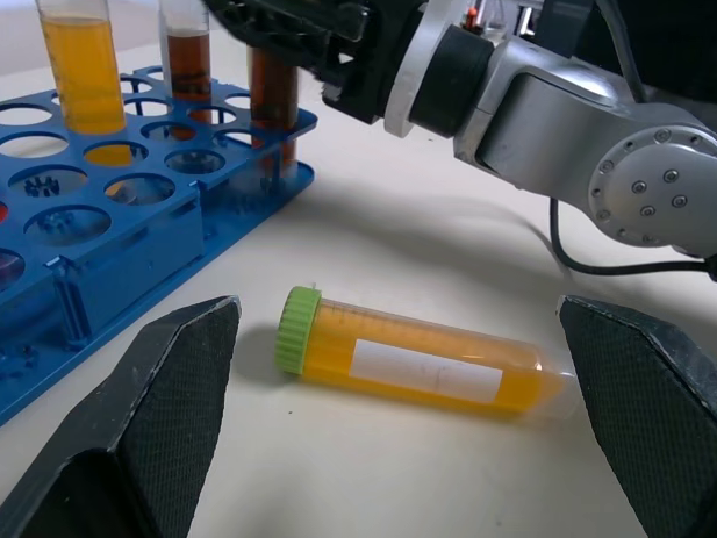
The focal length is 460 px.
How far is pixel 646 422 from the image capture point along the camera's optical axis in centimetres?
7.1

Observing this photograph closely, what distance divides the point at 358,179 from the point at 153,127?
14.0 centimetres

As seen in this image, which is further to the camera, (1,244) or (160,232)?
(160,232)

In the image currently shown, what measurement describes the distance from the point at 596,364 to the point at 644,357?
0.051 feet

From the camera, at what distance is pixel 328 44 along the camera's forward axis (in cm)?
20.9

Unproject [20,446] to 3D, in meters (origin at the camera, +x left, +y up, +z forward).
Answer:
(0.111, -0.059, 0.148)

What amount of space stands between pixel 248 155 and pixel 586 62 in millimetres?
168

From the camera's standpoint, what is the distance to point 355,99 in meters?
0.225

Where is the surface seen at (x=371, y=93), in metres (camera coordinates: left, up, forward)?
(-0.006, 0.084, 0.218)

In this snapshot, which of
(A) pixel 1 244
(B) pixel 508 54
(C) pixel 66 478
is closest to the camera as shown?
(C) pixel 66 478

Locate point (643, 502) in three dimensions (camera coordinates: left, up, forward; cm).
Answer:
(-4.6, -3.8, 7.2)

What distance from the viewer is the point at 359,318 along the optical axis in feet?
0.590

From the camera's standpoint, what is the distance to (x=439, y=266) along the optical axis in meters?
0.261

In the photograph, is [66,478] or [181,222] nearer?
[66,478]

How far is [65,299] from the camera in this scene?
16.3 cm

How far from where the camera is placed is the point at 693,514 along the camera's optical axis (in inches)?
2.42

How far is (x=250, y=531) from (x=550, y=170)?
18.8cm

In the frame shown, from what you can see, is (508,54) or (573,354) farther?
(508,54)

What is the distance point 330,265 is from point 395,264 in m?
0.037

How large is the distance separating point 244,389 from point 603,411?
13.1 cm

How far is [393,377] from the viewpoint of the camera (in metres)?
0.176

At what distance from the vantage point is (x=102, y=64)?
8.60 inches

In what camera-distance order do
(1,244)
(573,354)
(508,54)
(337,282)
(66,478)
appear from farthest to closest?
(337,282) > (508,54) > (1,244) > (573,354) > (66,478)
